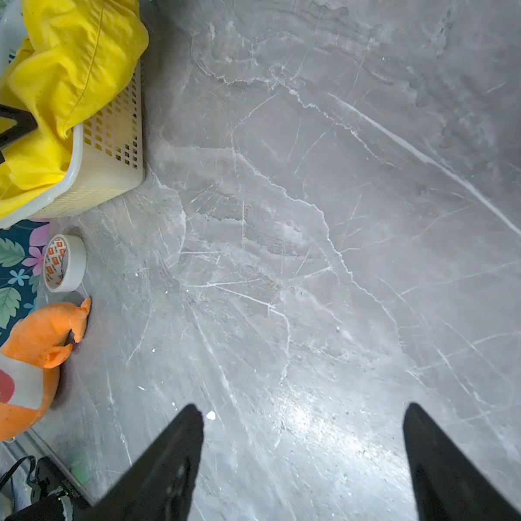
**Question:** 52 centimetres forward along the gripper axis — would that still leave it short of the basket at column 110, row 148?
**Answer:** Nope

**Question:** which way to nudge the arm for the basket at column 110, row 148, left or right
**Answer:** Left

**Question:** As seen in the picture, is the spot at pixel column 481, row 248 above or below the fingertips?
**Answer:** Above

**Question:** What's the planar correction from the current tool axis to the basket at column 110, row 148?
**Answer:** Left by 23.4 centimetres and up by 3.2 centimetres

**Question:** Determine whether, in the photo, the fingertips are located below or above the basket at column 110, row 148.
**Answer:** Below

